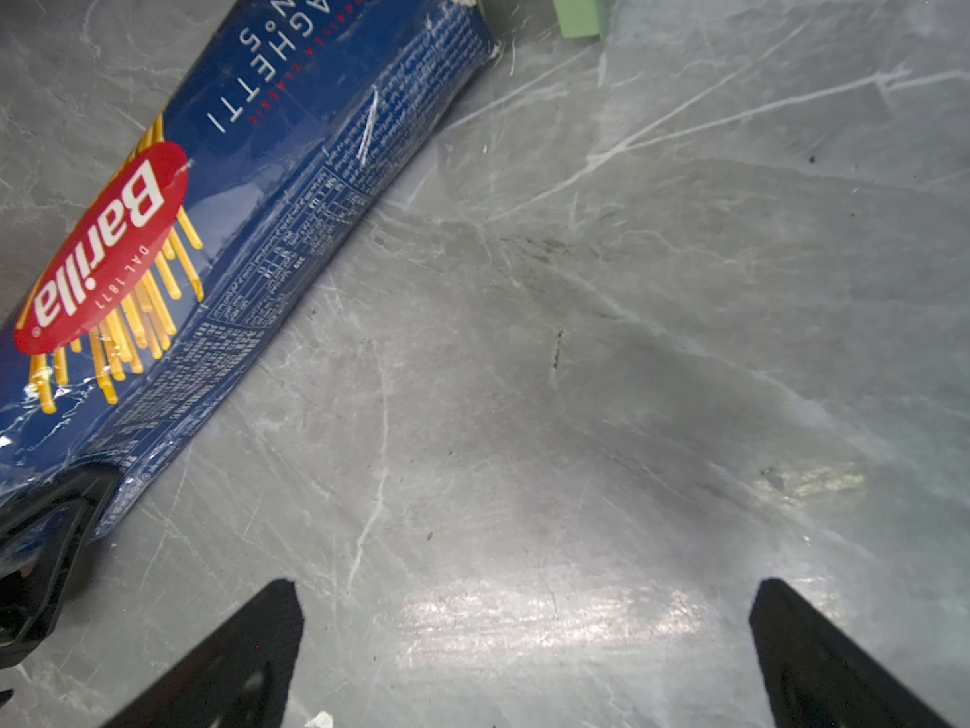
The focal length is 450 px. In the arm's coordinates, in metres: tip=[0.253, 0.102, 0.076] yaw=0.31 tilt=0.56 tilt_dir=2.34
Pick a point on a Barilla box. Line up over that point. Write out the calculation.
Barilla box: at (336, 63)
Where the gripper would land: (576, 504)
Offset right in the image ≈ -0.070 m
Offset up in the image ≈ 0.137 m
Image right, in the arm's axes = (cos(yaw), sin(yaw)) = (cos(0.31), sin(0.31)) = (0.952, 0.305)
Image up, in the arm's axes = (-sin(yaw), cos(yaw)) = (-0.305, 0.952)
Move = offset right · image right + offset up · image up = -0.070 · (0.952, 0.305) + 0.137 · (-0.305, 0.952) = (-0.108, 0.109) m
Target = tip + move = (0.253, 0.102) + (-0.108, 0.109) = (0.145, 0.211) m
Distance to move = √((-0.108)² + 0.109²) = 0.153 m
Lined up already (within 0.02 m)? 0.153 ≥ 0.02, so no
